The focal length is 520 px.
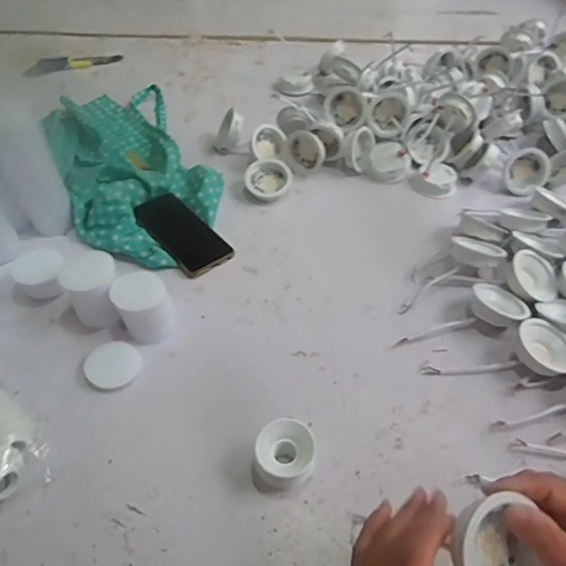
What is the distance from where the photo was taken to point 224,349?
0.622 meters

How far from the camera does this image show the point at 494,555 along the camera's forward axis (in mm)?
343

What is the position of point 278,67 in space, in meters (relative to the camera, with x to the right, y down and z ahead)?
(-0.010, -0.458, 1.101)

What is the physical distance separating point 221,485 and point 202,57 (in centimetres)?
92.7

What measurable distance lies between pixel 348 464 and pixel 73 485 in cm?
27.3

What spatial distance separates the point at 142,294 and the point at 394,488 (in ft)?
1.124

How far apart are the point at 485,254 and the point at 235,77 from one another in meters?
0.662

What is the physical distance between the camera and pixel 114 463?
0.520 metres

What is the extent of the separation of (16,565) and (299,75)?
91.8 cm

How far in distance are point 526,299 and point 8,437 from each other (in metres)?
0.605

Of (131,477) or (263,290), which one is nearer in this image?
(131,477)

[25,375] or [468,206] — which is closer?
[25,375]

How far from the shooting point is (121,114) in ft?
3.114

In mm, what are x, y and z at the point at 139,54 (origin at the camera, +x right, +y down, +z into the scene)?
(-309, -491, 1114)

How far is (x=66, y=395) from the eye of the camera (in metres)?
0.577

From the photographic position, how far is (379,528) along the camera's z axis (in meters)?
0.369

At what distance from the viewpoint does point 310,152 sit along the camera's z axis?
844mm

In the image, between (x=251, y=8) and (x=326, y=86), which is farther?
(x=251, y=8)

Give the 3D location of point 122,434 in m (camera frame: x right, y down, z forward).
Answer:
(-0.168, 0.158, 0.539)

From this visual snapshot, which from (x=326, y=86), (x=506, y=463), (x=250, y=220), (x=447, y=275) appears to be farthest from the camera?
(x=326, y=86)

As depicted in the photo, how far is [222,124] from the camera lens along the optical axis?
35.88 inches

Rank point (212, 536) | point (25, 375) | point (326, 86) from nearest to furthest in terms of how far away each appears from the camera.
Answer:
point (212, 536) → point (25, 375) → point (326, 86)

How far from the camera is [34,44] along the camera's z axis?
1122 mm
